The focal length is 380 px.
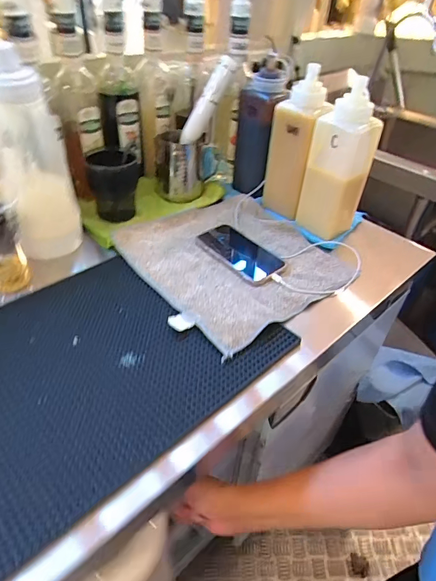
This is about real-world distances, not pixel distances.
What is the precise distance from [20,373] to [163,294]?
198mm

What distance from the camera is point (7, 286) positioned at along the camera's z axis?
516 mm

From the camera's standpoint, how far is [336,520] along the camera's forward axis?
1.398 feet

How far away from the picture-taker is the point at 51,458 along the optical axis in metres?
0.362

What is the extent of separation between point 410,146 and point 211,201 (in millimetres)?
925

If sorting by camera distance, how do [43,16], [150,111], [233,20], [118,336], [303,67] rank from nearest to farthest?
[118,336] → [43,16] → [233,20] → [150,111] → [303,67]

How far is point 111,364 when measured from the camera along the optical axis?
0.443 meters

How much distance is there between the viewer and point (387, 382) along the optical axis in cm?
86.8

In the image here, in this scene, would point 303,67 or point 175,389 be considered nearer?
point 175,389

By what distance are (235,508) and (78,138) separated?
60.4 cm

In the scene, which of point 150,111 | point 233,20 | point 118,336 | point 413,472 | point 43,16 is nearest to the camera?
point 413,472

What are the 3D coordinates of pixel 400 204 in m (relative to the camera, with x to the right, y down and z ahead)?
(0.551, -0.259, 1.159)

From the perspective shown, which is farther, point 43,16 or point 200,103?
point 200,103

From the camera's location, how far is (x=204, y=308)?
0.511 m

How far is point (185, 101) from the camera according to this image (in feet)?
2.360

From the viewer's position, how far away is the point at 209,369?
44.2 centimetres

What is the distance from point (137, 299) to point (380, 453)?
344 millimetres

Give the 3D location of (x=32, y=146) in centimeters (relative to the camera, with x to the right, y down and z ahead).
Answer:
(-24.2, -18.8, 50.0)

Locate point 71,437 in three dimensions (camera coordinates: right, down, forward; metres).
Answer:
(-0.144, 0.145, 0.377)

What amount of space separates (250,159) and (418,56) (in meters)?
0.845

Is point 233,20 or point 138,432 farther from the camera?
point 233,20

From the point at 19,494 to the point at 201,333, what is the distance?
0.243 m

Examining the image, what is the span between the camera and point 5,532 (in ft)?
1.024
